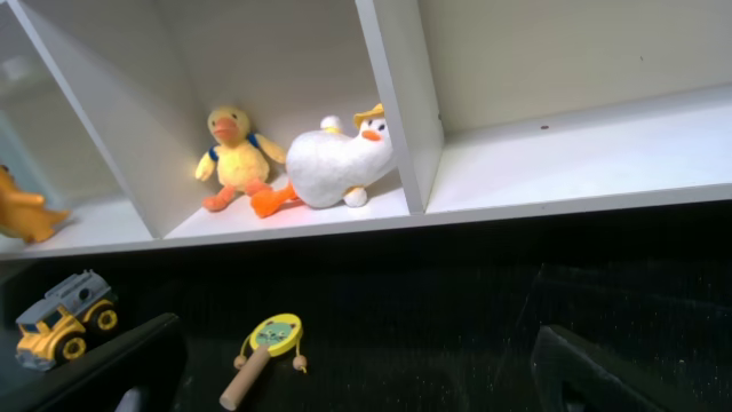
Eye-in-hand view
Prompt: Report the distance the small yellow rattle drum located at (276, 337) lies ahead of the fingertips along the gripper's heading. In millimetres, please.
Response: The small yellow rattle drum located at (276, 337): 170 mm.

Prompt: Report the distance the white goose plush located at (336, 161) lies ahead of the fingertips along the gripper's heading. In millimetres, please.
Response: The white goose plush located at (336, 161): 255 mm.

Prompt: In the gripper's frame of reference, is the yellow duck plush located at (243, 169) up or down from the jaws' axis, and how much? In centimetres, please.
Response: The gripper's vertical error to the yellow duck plush located at (243, 169), expressed in its own frame, is 10.5 cm down.

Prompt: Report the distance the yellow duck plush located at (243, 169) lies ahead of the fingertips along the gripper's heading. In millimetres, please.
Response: The yellow duck plush located at (243, 169): 360 mm.

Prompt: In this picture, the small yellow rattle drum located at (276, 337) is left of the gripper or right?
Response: Hmm, left.

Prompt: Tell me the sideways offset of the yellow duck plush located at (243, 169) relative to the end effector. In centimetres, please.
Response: 15.8 cm to the left to line up with the yellow duck plush located at (243, 169).

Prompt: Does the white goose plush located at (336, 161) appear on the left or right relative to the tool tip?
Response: Left, that's it.

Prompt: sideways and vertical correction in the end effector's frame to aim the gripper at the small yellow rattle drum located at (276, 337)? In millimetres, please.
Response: The alignment correction needed for the small yellow rattle drum located at (276, 337) in gripper coordinates is 84 mm to the left and 190 mm down.

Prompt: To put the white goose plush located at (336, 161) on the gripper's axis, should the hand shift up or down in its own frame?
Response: In the end effector's frame, the vertical direction toward the white goose plush located at (336, 161) is down.

